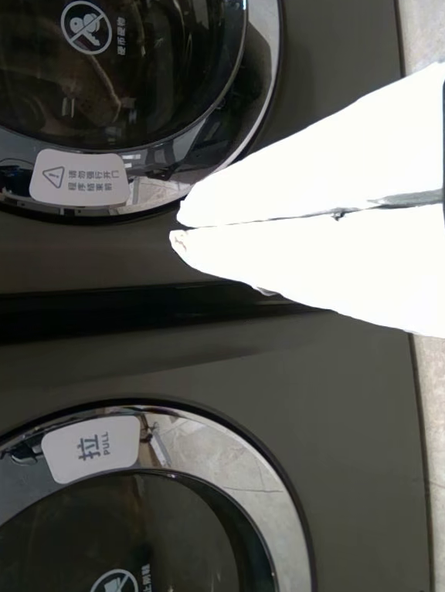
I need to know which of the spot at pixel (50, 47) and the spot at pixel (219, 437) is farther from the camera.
The spot at pixel (219, 437)

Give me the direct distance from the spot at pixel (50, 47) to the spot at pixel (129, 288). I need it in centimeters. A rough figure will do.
26 centimetres

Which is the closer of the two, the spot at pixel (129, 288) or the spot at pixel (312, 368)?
The spot at pixel (129, 288)

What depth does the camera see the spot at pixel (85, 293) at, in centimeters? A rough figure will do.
55 centimetres

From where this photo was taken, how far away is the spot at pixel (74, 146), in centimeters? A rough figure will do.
50 centimetres

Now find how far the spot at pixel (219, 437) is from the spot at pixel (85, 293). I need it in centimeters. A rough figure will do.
23 centimetres

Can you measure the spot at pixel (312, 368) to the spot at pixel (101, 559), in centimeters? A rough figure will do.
35 centimetres

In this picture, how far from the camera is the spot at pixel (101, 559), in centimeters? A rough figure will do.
52 centimetres

